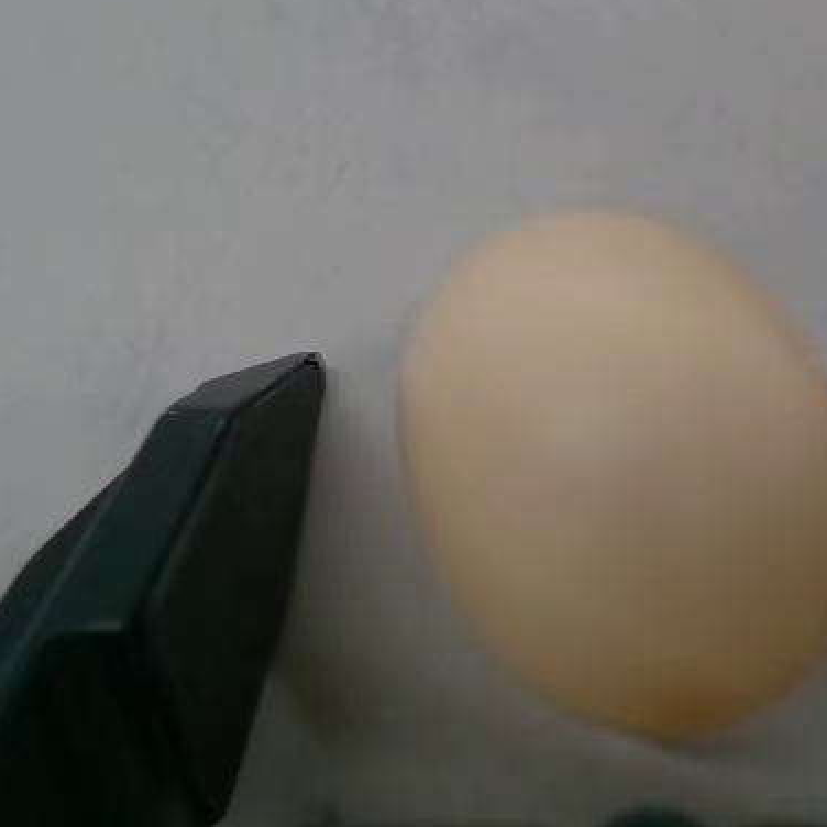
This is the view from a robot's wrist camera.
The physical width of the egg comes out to 4.6 centimeters.
